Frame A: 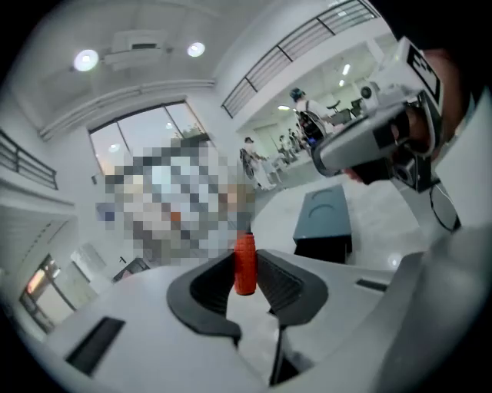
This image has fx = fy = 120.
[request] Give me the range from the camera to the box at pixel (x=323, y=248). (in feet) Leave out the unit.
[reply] 0.9
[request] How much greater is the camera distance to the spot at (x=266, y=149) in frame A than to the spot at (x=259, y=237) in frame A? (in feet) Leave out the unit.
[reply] 16.7
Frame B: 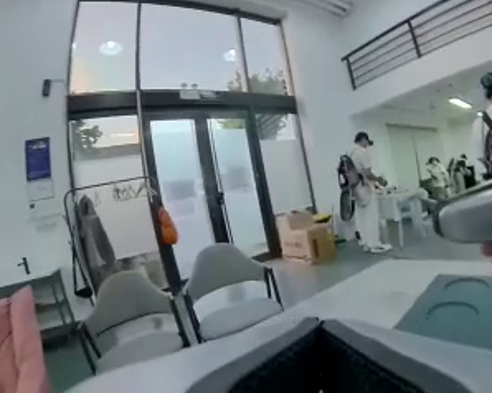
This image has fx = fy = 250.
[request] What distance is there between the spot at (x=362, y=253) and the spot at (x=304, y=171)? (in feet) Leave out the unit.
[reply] 6.0
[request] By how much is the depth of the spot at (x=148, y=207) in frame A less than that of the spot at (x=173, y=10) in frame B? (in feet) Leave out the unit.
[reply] 4.1
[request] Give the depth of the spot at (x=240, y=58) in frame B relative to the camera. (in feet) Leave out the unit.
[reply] 13.3
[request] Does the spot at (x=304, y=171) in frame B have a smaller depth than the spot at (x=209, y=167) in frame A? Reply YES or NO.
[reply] NO
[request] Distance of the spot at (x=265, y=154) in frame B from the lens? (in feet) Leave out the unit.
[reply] 13.5
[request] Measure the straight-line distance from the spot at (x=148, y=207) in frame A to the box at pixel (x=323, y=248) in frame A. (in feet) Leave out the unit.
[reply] 10.9
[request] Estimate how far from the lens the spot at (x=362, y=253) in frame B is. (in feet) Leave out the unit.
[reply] 11.3
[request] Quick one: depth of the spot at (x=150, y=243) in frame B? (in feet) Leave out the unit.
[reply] 10.4
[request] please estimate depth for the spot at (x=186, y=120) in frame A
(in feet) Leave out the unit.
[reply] 11.7
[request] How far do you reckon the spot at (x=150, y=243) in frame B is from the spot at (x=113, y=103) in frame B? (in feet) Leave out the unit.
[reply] 5.9
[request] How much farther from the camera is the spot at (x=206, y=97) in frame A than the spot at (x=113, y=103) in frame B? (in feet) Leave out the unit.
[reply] 2.4
